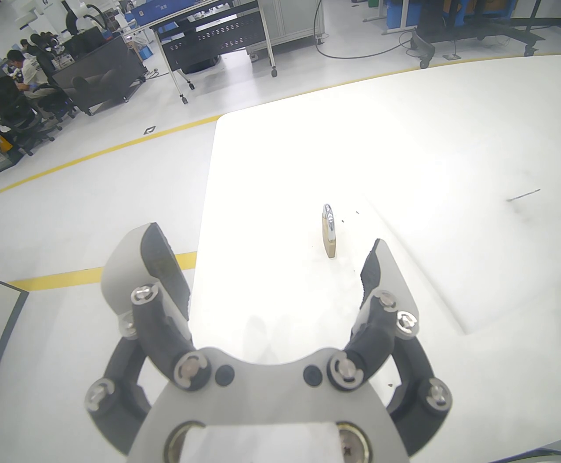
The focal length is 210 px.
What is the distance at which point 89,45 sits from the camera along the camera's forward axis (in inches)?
85.44

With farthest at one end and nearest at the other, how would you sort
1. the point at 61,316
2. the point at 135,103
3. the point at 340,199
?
the point at 135,103, the point at 61,316, the point at 340,199

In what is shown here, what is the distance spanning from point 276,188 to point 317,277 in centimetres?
15.2

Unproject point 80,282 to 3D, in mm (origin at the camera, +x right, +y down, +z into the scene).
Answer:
(-1185, 304, 1140)

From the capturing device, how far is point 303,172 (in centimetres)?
33.1

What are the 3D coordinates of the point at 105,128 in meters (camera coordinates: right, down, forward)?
(-2.067, -1.225, 2.296)

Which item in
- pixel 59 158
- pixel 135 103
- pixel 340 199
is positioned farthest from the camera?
pixel 135 103

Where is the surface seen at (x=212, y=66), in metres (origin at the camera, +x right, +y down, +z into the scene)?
(-0.880, -2.151, 2.619)

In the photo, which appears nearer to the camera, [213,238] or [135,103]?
[213,238]

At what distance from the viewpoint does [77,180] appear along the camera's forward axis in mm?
1771

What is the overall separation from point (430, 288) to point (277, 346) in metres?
0.17

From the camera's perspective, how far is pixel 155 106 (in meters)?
2.30

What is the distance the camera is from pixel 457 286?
211mm

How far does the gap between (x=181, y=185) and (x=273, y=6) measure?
211.9 cm

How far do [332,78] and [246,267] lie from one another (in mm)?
2116

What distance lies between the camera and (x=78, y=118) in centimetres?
273.0

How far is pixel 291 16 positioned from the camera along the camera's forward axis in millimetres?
2068

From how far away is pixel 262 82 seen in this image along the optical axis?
2033 millimetres

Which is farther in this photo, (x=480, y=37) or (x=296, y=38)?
(x=296, y=38)

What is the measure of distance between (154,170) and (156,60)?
10.944 ft

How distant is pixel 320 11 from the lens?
205.5 centimetres

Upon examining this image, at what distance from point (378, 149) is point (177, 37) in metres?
2.51

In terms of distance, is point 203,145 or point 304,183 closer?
point 304,183
